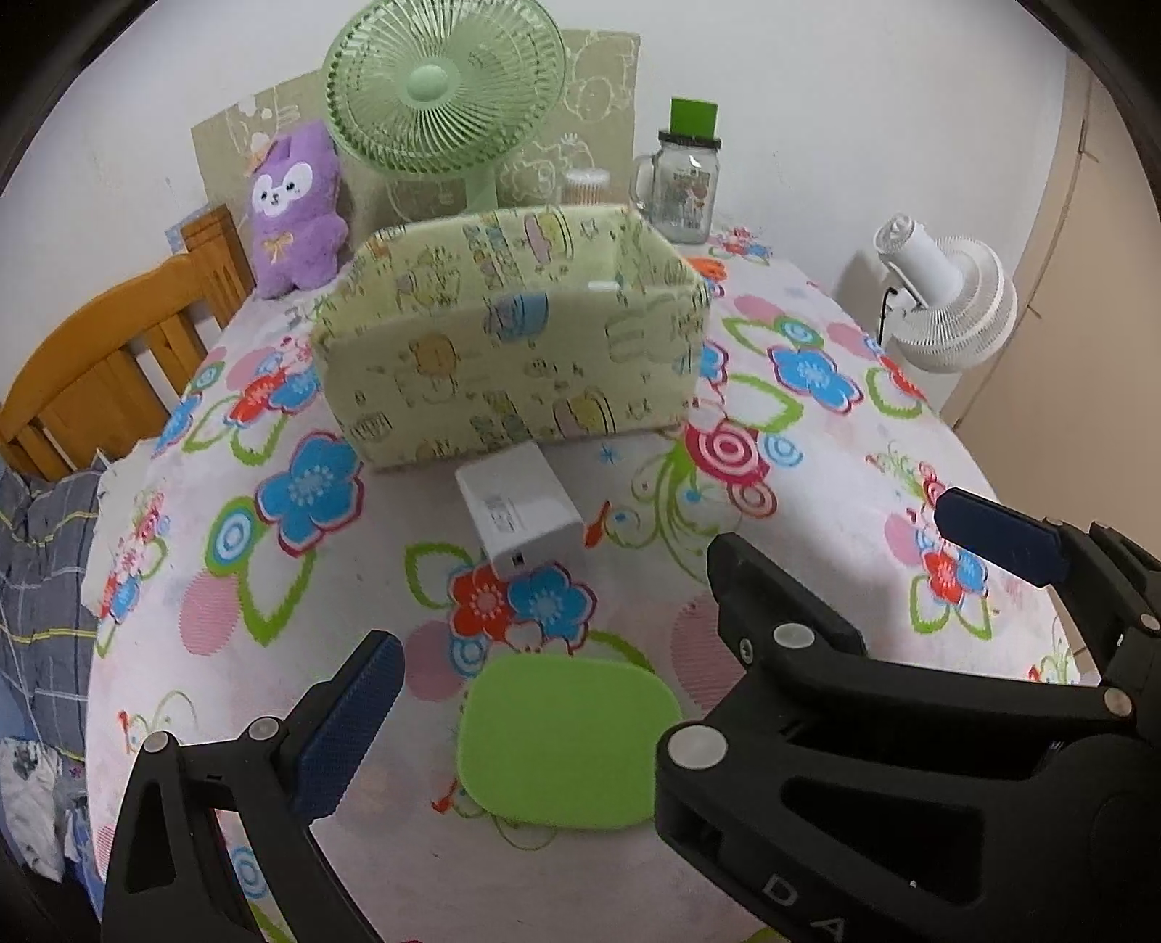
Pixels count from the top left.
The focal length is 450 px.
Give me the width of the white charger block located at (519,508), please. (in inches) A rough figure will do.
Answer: around 2 in
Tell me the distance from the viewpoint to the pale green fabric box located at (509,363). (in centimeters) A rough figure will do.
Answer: around 20 cm
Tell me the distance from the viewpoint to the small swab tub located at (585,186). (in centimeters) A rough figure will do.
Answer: around 43 cm
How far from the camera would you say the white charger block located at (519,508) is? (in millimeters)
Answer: around 204 mm
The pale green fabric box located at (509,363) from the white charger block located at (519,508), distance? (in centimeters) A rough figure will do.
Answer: around 7 cm
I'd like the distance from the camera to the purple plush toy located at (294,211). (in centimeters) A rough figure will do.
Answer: around 34 cm
